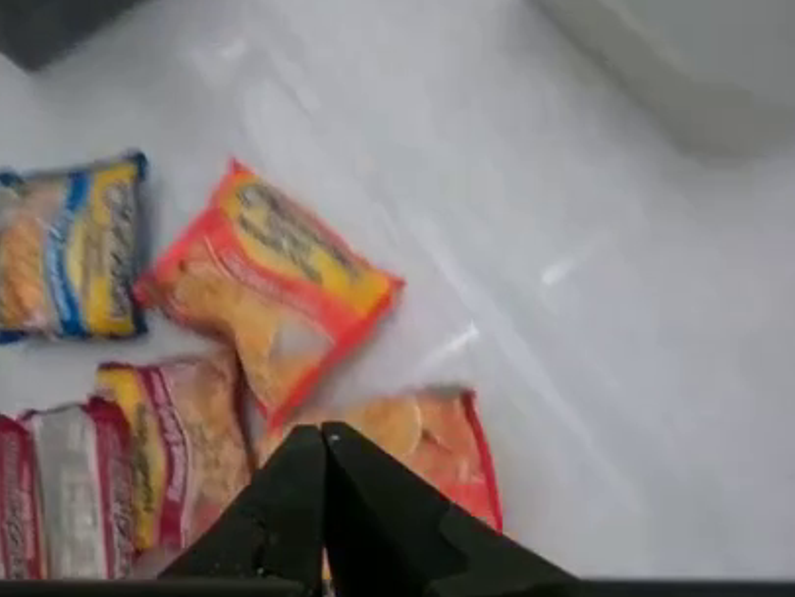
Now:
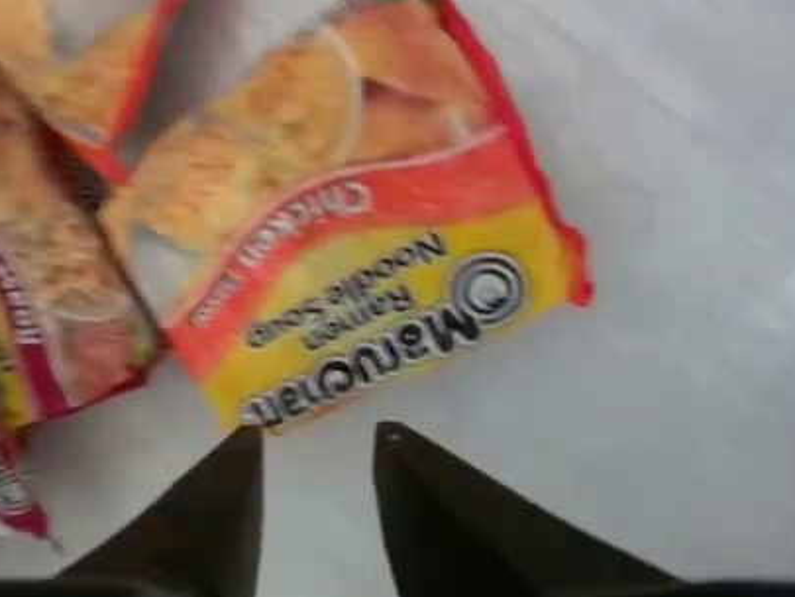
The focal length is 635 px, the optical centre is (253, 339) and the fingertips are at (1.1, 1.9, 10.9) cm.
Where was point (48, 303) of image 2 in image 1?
[199, 479]
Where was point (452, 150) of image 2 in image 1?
[458, 481]
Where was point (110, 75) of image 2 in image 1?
[290, 378]
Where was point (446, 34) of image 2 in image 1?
[469, 424]
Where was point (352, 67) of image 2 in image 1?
[419, 422]
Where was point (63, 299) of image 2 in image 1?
[209, 480]
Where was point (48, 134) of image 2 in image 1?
[239, 389]
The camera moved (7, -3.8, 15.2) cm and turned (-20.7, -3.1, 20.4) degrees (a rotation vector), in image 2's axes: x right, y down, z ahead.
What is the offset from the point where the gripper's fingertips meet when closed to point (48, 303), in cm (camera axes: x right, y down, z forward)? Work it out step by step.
Match in image 1: (199, 479)
Lens distortion: small
Corrected for the turn = (199, 479) rotated by (20.7, 3.1, -20.4) degrees = (245, 255)
Disparity in x = 245 - 48 = 197 px
Pixels from centre = 245 - 253 = -8 px
Depth = (focal length × move right - pixels from centre × move ahead) / disparity = (635 × 7 - (-8) × 15.2) / 197 = (4445 - (-121.6)) / 197 = 4566.6 / 197 = 23.2 cm
Right of the camera = (x - centre x) × depth / focal length = (48 - 253) × 23.2 / 635 = -7.5 cm
Down from the camera = (y - centre y) × depth / focal length = (303 - 339) × 23.2 / 635 = -1.3 cm
Offset = (right, down, depth) - fingertips = (-7.5, -1.3, 23.2) - (1.1, 1.9, 10.9) = (-8.6, -3.2, 12.3) cm
Would the fingertips close on that exact spot? no
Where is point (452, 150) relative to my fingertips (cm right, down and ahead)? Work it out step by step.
Match in image 1: (458, 481)
Lens distortion: small
Corrected for the turn = (458, 481) rotated by (20.7, 3.1, -20.4) degrees = (494, 165)
Disparity in x = 494 - 452 = 42 px
Pixels from centre = 494 - 253 = 241 px
Depth = (focal length × move right - pixels from centre × move ahead) / disparity = (635 × 7 - 241 × 15.2) / 42 = (4445 - 3663.2) / 42 = 781.8 / 42 = 18.6 cm
Right of the camera = (x - centre x) × depth / focal length = (452 - 253) × 18.6 / 635 = 5.8 cm
Down from the camera = (y - centre y) × depth / focal length = (150 - 339) × 18.6 / 635 = -5.5 cm
Offset = (right, down, depth) - fingertips = (5.8, -5.5, 18.6) - (1.1, 1.9, 10.9) = (4.7, -7.4, 7.7) cm
Would the fingertips close on that exact spot? no
